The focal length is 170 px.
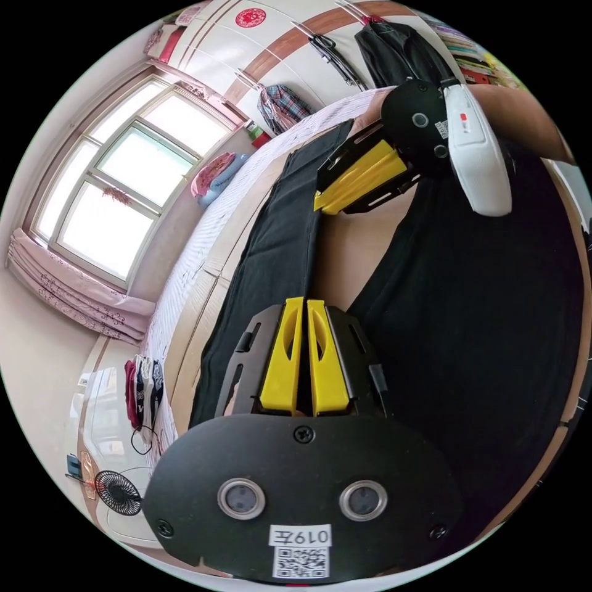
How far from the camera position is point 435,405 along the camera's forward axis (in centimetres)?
11.1

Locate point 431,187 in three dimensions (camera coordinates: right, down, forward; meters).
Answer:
(0.188, -0.160, 0.174)

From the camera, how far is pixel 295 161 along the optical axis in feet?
1.690

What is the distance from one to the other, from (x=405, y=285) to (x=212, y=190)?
2.305m

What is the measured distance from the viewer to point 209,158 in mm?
1927

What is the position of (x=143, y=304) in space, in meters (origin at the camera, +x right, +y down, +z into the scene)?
(-2.107, 0.059, 1.772)

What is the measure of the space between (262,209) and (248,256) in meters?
0.182

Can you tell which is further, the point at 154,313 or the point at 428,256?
the point at 154,313

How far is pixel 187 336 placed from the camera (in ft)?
1.918

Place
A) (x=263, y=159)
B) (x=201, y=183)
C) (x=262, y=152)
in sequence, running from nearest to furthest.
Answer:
(x=263, y=159), (x=262, y=152), (x=201, y=183)

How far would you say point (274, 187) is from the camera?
1.712ft

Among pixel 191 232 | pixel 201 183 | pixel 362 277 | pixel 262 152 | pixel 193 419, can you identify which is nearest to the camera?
pixel 362 277

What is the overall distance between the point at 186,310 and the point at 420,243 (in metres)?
0.868

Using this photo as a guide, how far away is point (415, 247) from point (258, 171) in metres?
1.240

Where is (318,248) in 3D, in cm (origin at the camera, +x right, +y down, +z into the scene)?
(3.0, -8.3, 27.4)

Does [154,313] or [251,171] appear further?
[154,313]

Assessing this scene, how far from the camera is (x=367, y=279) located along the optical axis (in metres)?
0.202

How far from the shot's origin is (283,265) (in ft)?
1.018

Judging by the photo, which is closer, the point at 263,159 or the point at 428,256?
the point at 428,256

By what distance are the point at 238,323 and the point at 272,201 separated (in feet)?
1.233

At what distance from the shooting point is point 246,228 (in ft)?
1.795

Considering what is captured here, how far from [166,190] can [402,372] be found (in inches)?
132.16

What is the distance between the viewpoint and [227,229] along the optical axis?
0.709 metres
